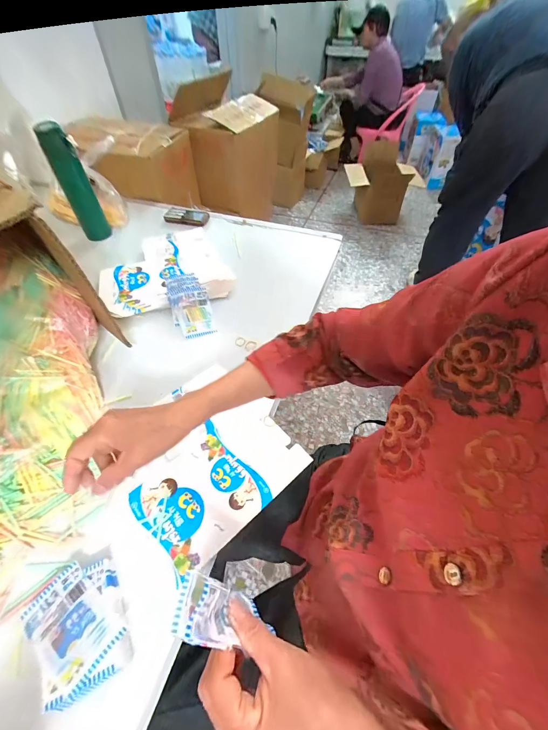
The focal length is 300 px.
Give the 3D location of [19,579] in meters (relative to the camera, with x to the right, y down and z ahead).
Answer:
(-0.302, 0.256, 0.358)

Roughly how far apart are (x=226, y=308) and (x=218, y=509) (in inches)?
15.99

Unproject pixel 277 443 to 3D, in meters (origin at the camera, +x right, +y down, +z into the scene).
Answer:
(0.005, 0.121, 0.461)

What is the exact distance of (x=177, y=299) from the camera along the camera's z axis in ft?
1.996

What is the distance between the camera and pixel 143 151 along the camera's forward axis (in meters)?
1.012

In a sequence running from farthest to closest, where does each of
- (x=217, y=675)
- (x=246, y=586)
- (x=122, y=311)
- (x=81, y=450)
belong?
1. (x=246, y=586)
2. (x=122, y=311)
3. (x=81, y=450)
4. (x=217, y=675)

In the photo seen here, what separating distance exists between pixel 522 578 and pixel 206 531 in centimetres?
32.5

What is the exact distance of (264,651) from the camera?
23.4cm

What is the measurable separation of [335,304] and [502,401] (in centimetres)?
154.2

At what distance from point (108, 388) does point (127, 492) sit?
18.5cm

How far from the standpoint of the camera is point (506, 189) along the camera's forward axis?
4.093 ft

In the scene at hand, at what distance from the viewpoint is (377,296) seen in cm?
178.5

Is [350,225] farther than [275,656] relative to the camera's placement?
Yes

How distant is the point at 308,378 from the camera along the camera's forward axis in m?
0.384

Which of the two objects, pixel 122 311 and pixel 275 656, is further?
pixel 122 311

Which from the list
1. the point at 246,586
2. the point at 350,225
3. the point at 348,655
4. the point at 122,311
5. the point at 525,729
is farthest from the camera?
the point at 350,225

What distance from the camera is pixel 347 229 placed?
246.7 centimetres

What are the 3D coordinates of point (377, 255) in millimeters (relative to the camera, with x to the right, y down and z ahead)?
(722, -760, 2095)

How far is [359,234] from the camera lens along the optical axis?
2.359 meters

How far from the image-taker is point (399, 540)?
263mm

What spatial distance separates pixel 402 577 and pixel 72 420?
1.577 feet

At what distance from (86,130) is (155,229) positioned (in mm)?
379

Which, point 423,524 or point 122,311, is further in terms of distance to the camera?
point 122,311
